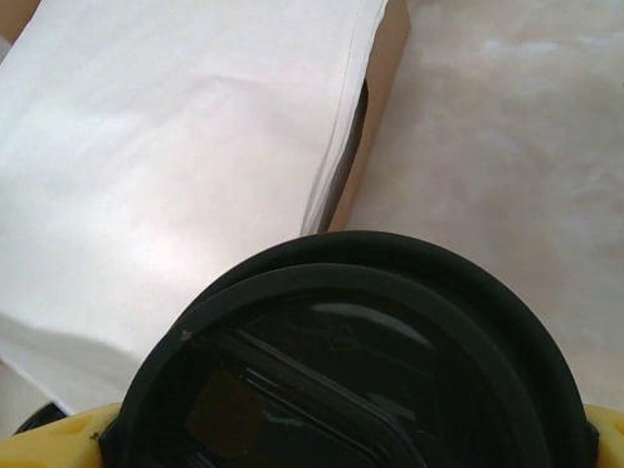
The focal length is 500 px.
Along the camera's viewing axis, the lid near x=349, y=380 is 8 cm out.
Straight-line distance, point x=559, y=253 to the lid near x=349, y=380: 15 cm.
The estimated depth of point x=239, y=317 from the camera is 9 cm.
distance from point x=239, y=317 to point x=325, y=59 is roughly 13 cm
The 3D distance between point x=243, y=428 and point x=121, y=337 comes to 11 cm.
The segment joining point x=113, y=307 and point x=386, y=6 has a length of 15 cm.
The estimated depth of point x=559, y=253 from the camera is 19 cm.
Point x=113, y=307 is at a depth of 19 cm.
